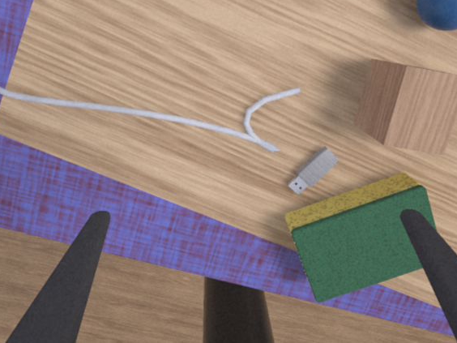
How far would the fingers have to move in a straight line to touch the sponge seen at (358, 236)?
approximately 0.210 m
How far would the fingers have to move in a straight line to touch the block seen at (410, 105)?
approximately 0.175 m
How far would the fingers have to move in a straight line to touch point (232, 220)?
approximately 0.213 m
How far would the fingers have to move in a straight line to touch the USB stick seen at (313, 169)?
approximately 0.198 m
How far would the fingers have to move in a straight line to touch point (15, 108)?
approximately 0.248 m
